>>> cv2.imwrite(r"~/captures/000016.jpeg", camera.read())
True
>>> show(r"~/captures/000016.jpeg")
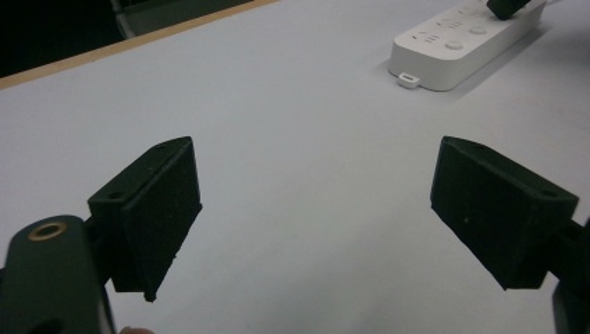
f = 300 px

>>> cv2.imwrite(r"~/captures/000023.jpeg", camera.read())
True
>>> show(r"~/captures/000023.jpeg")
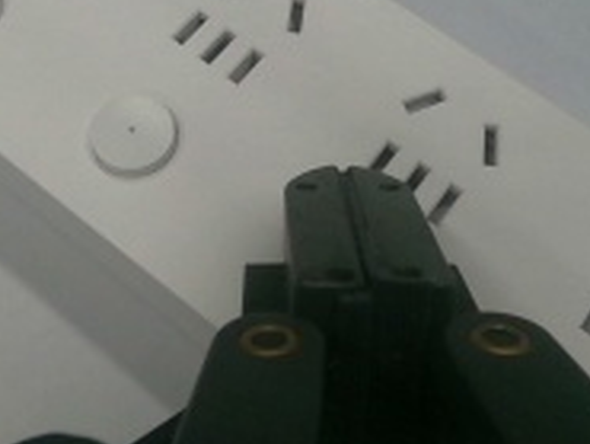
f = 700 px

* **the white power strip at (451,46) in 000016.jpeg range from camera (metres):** 0.269
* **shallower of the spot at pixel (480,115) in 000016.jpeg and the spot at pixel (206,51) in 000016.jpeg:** spot at pixel (480,115) in 000016.jpeg
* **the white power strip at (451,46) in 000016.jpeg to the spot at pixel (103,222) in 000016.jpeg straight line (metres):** 0.298
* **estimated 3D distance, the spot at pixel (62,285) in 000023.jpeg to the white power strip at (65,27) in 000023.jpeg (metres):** 0.051
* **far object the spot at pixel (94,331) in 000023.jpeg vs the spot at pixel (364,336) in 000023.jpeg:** spot at pixel (94,331) in 000023.jpeg
